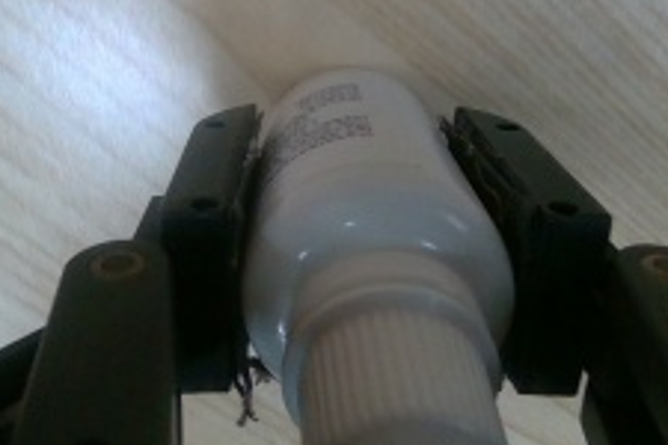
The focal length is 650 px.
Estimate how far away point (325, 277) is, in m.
0.068
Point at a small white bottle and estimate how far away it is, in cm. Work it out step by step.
Location: (372, 206)
Edge pixels: (244, 282), (511, 279)
Size in the image = √((511 - 244)² + (282 - 279)²) = 267 px
Actual size ≈ 3.0 cm
Depth = focal length · actual size / size in the image = 650 · 3.0 / 267 = 7.3 cm
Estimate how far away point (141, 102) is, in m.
0.115
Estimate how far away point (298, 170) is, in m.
0.077
